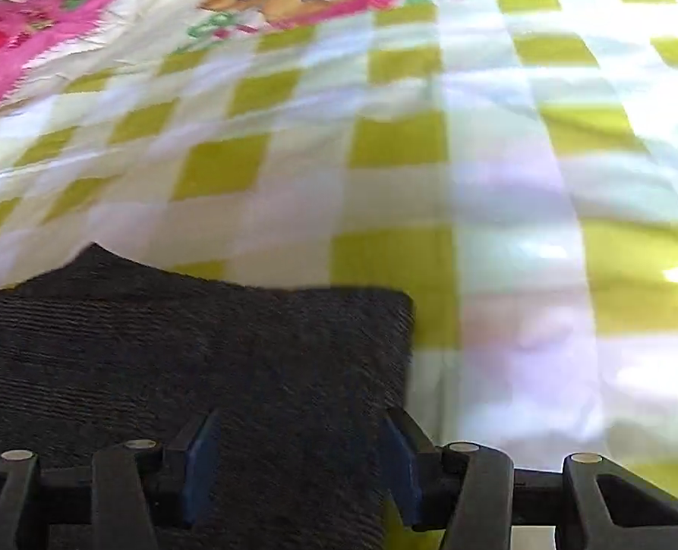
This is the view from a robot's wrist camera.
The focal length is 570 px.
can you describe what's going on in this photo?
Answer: a dark piece of fabric lies on a shiny cover with a yellow-green and white checked pattern. two black gripper fingers with blue inner pads reach in from the bottom edge. there's a bit of pink and floral pattern up at the top.
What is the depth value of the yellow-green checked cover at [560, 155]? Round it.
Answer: Roughly 27 centimeters.
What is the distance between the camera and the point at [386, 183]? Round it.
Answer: Roughly 28 centimeters.
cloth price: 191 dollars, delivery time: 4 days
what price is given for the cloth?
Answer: the cloth's price is given as 191 dollars.
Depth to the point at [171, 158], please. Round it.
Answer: Roughly 36 centimeters.
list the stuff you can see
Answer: dark cloth, checked cover, pink floral pattern, gripper fingers
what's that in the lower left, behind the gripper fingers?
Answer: it's a piece of dark grey or black fabric with a ribbed texture.
